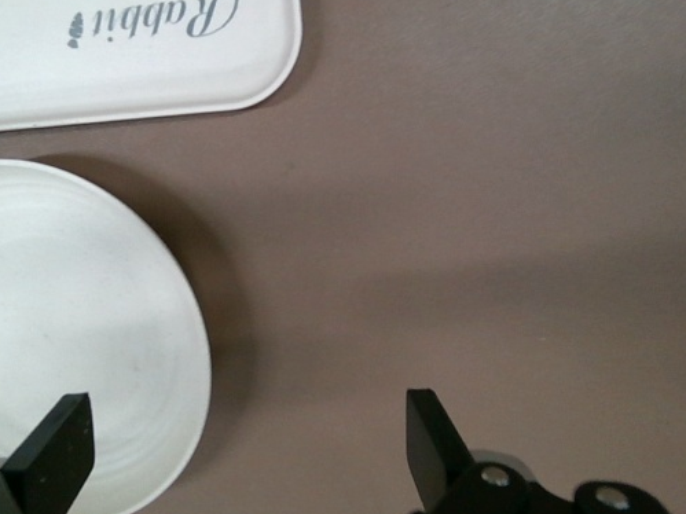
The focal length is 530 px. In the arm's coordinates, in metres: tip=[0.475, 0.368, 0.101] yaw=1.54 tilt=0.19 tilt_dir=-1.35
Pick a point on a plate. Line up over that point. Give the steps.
Plate: pixel (11, 287)
Spot straight below the gripper: (298, 295)
Error right in the picture: about -0.155 m
Error up in the picture: about -0.003 m
Picture right, in the arm's axes = (cos(yaw), sin(yaw)) = (cos(1.54), sin(1.54)) = (0.031, 1.000)
Picture up, in the arm's axes = (-sin(yaw), cos(yaw)) = (-1.000, 0.031)
Move = error right * picture right + error up * picture up = -0.155 * (0.031, 1.000) + (-0.003) * (-1.000, 0.031) = (-0.002, -0.155) m
Target = tip + move = (0.475, 0.368) + (-0.002, -0.155) = (0.473, 0.213) m
Distance to move = sqrt((-0.002)^2 + (-0.155)^2) = 0.155 m
Lined up to begin with (within 0.02 m)? 0.155 >= 0.02, so no
